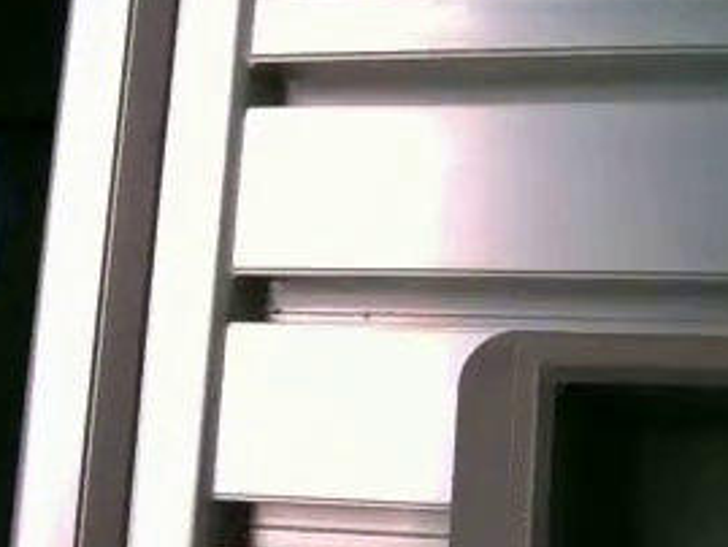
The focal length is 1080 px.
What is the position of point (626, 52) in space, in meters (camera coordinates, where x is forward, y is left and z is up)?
(0.189, -0.046, 0.038)

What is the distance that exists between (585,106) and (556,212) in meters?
0.019

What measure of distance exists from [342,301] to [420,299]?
14 millimetres

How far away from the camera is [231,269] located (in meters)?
0.196

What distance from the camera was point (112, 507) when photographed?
0.620 feet

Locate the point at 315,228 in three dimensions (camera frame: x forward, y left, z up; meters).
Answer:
(0.195, 0.008, 0.008)

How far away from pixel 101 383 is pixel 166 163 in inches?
1.62

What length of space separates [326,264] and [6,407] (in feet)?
3.049

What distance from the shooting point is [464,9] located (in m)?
0.198

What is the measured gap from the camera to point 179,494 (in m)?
0.186

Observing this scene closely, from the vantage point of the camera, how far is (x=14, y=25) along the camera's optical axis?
1.133m

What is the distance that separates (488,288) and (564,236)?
0.62 inches

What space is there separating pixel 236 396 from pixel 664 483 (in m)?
0.076

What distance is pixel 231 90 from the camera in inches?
7.90

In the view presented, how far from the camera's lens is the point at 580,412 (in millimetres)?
160

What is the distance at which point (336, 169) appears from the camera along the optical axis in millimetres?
196

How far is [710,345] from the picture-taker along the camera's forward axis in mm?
157

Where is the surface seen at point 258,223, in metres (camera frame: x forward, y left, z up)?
(0.197, 0.018, 0.008)
